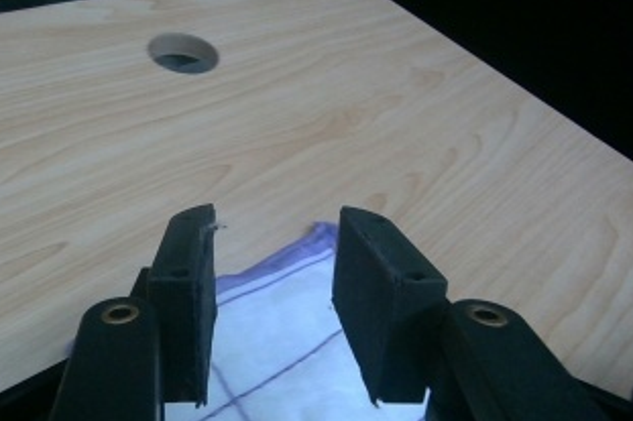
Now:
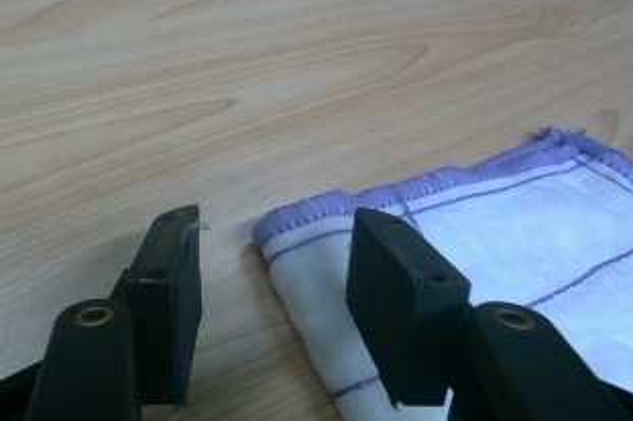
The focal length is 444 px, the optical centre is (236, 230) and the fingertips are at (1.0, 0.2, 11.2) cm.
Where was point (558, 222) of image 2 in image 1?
[304, 306]
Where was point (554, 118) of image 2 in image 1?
[332, 209]
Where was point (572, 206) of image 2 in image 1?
[316, 291]
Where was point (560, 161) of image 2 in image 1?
[320, 251]
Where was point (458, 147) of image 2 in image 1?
[248, 249]
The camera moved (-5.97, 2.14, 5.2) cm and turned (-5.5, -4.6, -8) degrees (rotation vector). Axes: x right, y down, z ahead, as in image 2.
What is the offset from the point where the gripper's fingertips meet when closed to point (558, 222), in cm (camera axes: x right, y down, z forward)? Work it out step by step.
In image 1: (304, 306)
Lens distortion: small
Corrected for the turn = (304, 306) rotated by (5.5, 4.6, 8) degrees = (331, 275)
Shift in x = 331 − 558 = -227 px
Pixels from centre = 331 − 236 = 95 px
Depth = (focal length × move right − pixels from centre × move ahead) / shift = (444 × (-5.97) − 95 × 5.2) / (-227) = (-2650.68 − 494) / (-227) = -3144.68 / (-227) = 13.9 cm
Right of the camera = (x − centre x) × depth / focal length = (558 − 236) × 13.9 / 444 = 10.1 cm
Down from the camera = (y − centre y) × depth / focal length = (222 − 230) × 13.9 / 444 = -0.3 cm
From the fingertips = (right, down, depth) − fingertips = (10.1, -0.3, 13.9) − (1.0, 0.2, 11.2) = (9.1, -0.5, 2.7) cm
Between the fingers? no
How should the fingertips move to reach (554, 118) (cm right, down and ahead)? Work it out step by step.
In image 1: (332, 209)
Lens distortion: small
Corrected for the turn = (332, 209) rotated by (5.5, 4.6, 8) degrees = (376, 182)
Shift in x = 376 − 554 = -178 px
Pixels from centre = 376 − 236 = 140 px
Depth = (focal length × move right − pixels from centre × move ahead) / shift = (444 × (-5.97) − 140 × 5.2) / (-178) = (-2650.68 − 728) / (-178) = -3378.68 / (-178) = 19.0 cm
Right of the camera ≈ 13.8 cm
Down from the camera ≈ -4.8 cm
From the fingertips = (right, down, depth) − fingertips = (13.8, -4.8, 19.0) − (1.0, 0.2, 11.2) = (12.8, -5.0, 7.8) cm
Between the fingers? no
